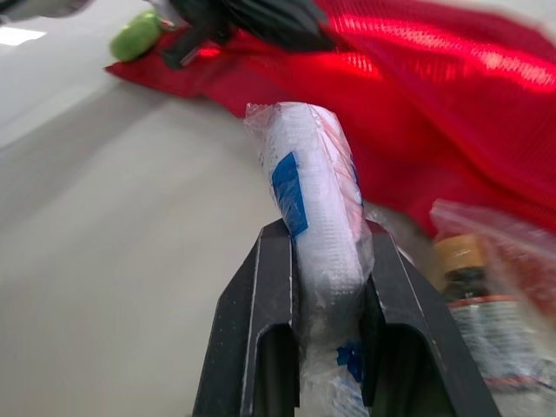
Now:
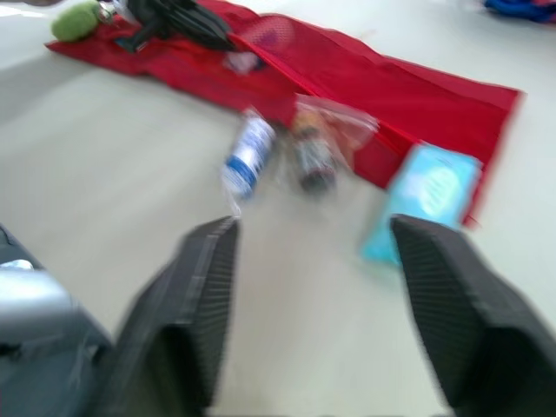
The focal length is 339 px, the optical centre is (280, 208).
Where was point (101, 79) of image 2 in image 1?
[159, 117]
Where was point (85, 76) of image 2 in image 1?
[141, 113]
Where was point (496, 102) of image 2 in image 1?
out of view
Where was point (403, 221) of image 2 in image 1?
on the gripper
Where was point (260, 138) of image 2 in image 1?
hidden
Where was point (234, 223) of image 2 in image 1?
on the gripper
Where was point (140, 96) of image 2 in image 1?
[205, 148]
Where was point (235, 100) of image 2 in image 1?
hidden
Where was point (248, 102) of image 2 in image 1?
hidden
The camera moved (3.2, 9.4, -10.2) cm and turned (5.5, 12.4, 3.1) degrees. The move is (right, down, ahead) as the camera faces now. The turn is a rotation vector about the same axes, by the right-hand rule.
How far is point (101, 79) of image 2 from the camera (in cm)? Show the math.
In image 1: (159, 117)
Lens distortion: small
Without the rotation = (159, 117) rotated by (-5.5, -12.4, -3.1) degrees = (67, 152)
Disparity in y = 152 - 79 = 73 px
Pixels from centre = 152 - 208 = -56 px
Depth = (focal length * move down - pixels from centre * move ahead) / disparity = (339 * 9.4 - (-56) * (-10.2)) / 73 = (3186.6 - 571.2) / 73 = 2615.4 / 73 = 35.8 cm
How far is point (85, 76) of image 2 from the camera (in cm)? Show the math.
In image 1: (141, 113)
Lens distortion: small
Without the rotation = (141, 113) rotated by (-5.5, -12.4, -3.1) degrees = (45, 148)
Disparity in y = 148 - 76 = 72 px
Pixels from centre = 148 - 208 = -60 px
Depth = (focal length * move down - pixels from centre * move ahead) / disparity = (339 * 9.4 - (-60) * (-10.2)) / 72 = (3186.6 - 612) / 72 = 2574.6 / 72 = 35.8 cm
